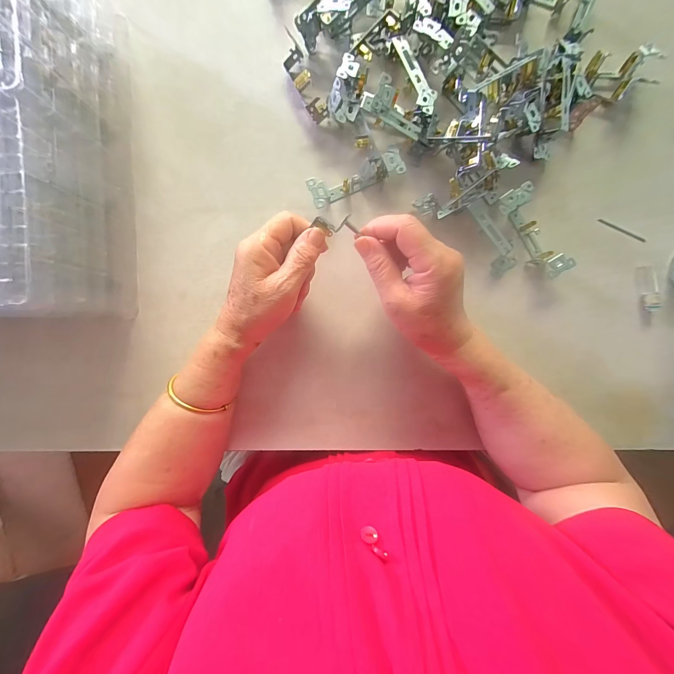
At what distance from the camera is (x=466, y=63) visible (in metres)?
0.316

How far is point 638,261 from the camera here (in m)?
0.346

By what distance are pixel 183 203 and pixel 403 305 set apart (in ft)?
0.905

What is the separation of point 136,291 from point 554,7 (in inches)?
22.63

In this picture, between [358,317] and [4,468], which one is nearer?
[358,317]

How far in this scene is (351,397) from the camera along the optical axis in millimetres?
345

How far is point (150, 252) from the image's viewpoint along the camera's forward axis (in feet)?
1.117

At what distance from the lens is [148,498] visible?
277 mm

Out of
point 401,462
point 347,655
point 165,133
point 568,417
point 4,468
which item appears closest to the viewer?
point 347,655

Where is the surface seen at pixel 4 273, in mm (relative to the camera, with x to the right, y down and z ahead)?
(-272, -52, 239)

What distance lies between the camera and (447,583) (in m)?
0.178

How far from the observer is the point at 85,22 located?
288 mm

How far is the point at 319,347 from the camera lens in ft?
1.134

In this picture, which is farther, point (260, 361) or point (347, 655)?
point (260, 361)

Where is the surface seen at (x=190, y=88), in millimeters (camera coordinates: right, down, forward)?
(-166, -281, 332)

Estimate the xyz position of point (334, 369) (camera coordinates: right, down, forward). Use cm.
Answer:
(-0.3, 3.8, 34.6)

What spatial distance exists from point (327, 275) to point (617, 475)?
1.152 ft

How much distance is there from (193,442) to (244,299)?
0.500ft

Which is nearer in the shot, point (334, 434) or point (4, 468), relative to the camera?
point (334, 434)

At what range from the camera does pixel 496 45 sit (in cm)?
33.4

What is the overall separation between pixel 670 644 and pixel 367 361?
27.0cm

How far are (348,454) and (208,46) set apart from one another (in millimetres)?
501

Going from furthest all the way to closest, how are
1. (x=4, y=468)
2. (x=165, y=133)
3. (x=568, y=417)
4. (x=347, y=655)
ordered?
(x=4, y=468), (x=165, y=133), (x=568, y=417), (x=347, y=655)
